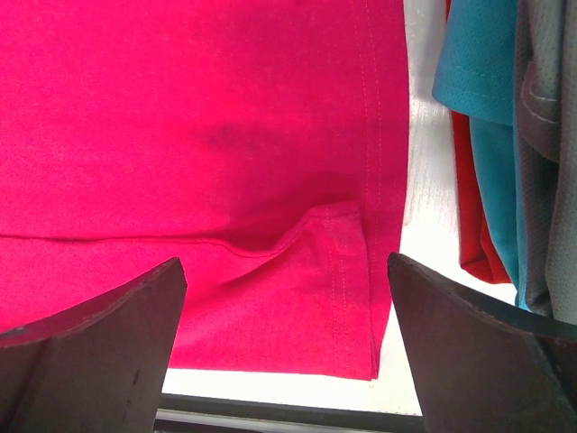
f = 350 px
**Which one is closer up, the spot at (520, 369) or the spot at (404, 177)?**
The spot at (520, 369)

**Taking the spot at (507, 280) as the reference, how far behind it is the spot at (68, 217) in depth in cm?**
3.9 cm

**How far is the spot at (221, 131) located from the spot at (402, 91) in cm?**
9.1 cm

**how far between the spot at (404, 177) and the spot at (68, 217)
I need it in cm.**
19.3 cm

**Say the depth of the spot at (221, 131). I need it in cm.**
18.1 cm

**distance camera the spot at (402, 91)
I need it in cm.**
16.4 cm

